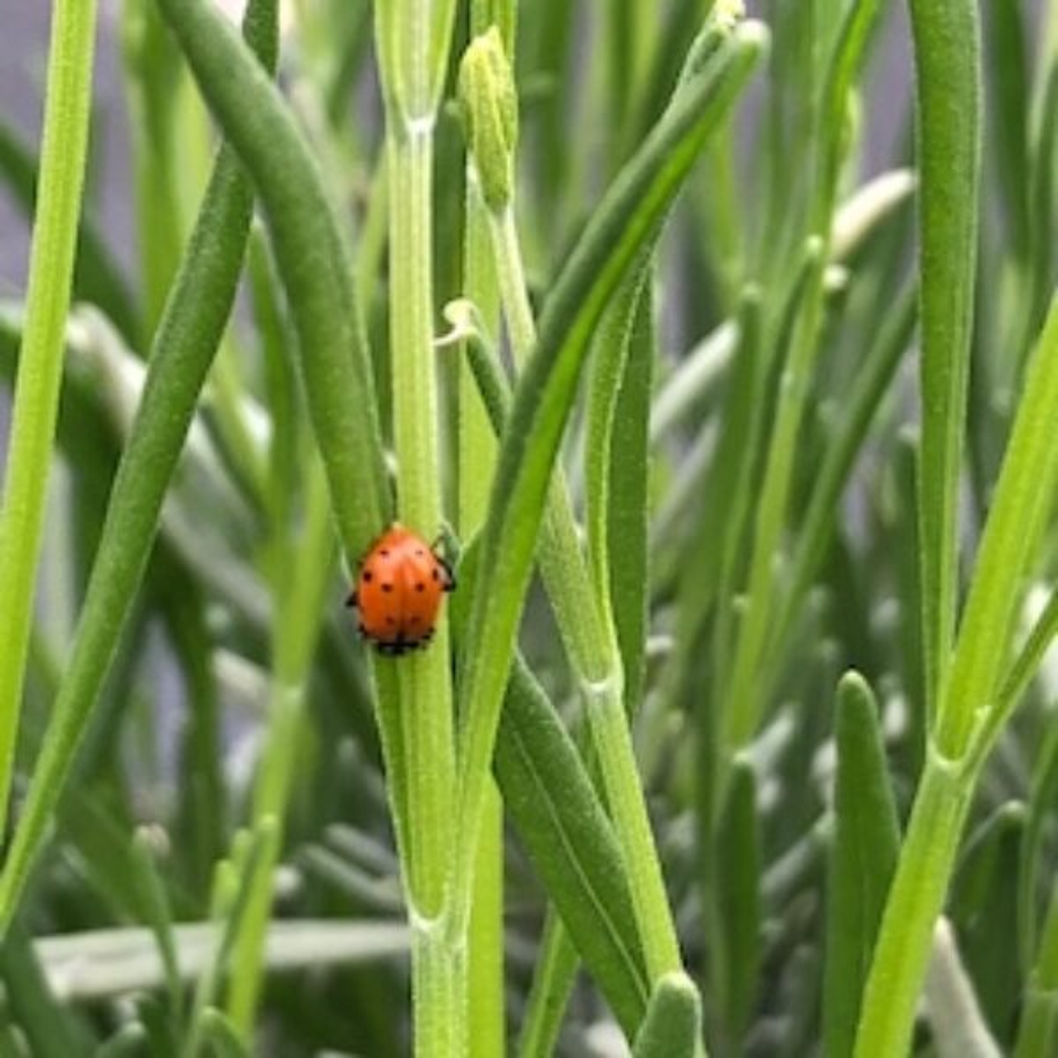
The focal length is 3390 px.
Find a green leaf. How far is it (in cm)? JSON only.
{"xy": [556, 399], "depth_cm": 14.9}
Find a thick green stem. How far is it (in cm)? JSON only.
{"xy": [591, 644], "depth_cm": 16.5}
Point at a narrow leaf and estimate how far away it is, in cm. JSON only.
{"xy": [856, 859], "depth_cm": 19.1}
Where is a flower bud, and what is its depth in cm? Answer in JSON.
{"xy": [491, 115], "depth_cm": 15.9}
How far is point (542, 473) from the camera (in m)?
0.151
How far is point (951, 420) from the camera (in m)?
0.171
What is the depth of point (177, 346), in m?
0.171
